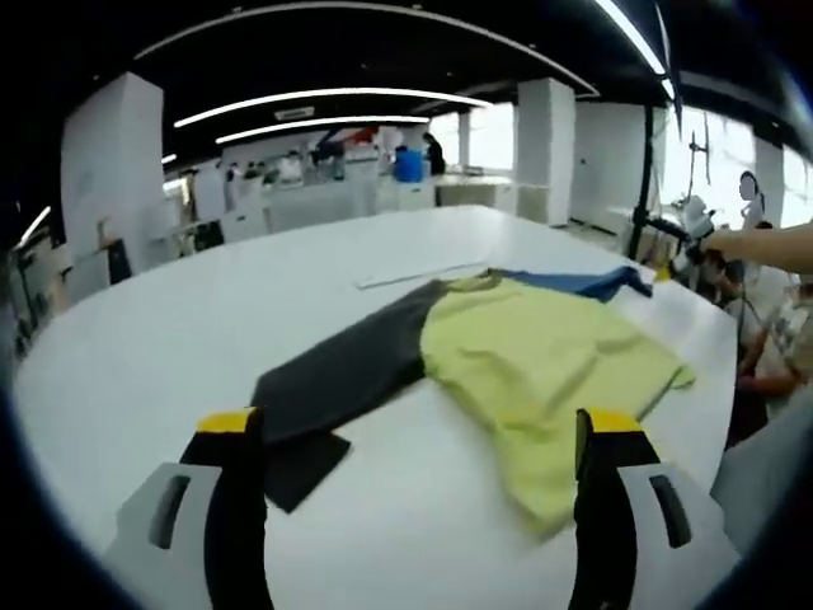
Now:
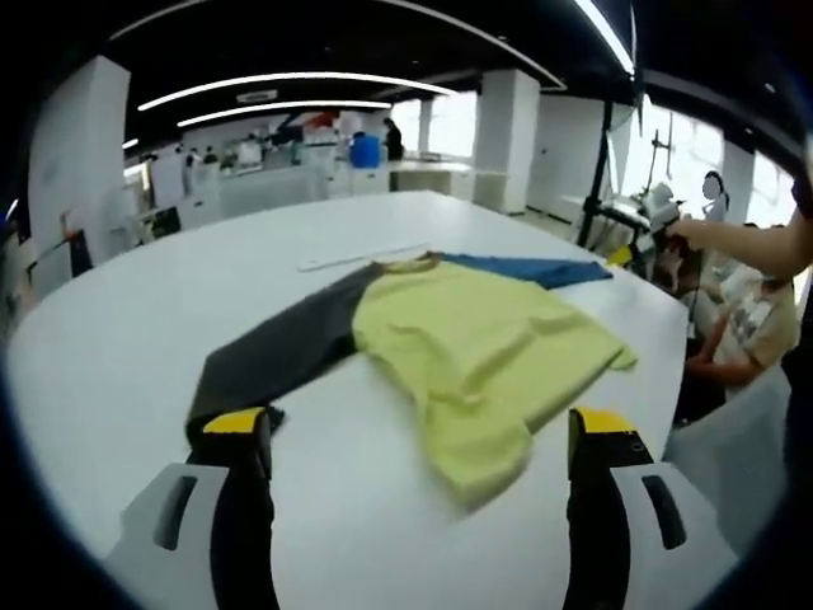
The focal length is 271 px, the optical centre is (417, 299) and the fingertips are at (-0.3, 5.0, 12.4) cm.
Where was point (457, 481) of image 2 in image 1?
[537, 511]
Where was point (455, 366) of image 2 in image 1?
[529, 392]
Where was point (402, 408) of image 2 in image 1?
[478, 438]
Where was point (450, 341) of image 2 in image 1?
[521, 365]
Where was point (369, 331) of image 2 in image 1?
[437, 354]
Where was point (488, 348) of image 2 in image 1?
[560, 372]
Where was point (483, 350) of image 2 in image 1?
[554, 374]
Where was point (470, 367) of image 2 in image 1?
[546, 393]
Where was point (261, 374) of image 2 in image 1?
[320, 398]
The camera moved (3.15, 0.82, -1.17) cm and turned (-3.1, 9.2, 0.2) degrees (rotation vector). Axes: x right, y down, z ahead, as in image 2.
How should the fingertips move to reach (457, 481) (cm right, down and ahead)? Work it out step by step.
Match in image 1: (537, 511)
Lens distortion: too large to triangulate
Depth: about 16.8 cm
Right of the camera: about 3.0 cm
Down from the camera: about 13.7 cm
From the fingertips = (right, down, depth) - fingertips = (3.0, 13.7, 16.8) - (-0.3, 5.0, 12.4) = (3.3, 8.7, 4.4) cm
Between the fingers? no
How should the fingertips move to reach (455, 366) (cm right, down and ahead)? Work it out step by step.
Match in image 1: (529, 392)
Lens distortion: too large to triangulate
Depth: about 25.9 cm
Right of the camera: about 3.7 cm
Down from the camera: about 6.6 cm
From the fingertips = (right, down, depth) - fingertips = (3.7, 6.6, 25.9) - (-0.3, 5.0, 12.4) = (4.0, 1.6, 13.5) cm
Between the fingers? no
